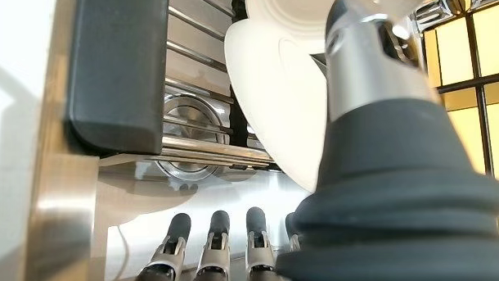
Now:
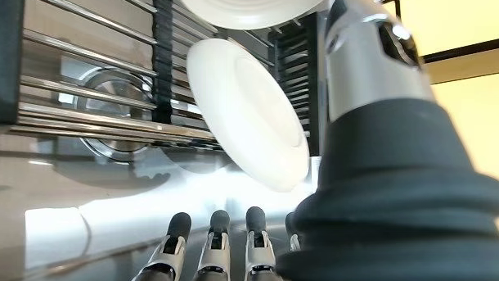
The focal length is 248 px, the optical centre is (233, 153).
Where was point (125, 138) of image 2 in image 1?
[203, 163]
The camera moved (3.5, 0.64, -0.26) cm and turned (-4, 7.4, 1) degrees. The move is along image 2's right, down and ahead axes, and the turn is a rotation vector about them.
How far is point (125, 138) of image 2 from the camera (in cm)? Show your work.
Same point in image 1: (203, 163)
Lens distortion: small
Corrected for the turn = (203, 163) rotated by (4, -7.4, -1) degrees = (170, 147)
Parallax in x = 170 - 125 = 45 px
Pixels from centre = 170 - 233 = -63 px
Depth = (focal length * move right - pixels from centre * move ahead) / parallax = (248 * 3.5 - (-63) * (-0.26)) / 45 = (868 - 16.38) / 45 = 851.62 / 45 = 18.9 cm
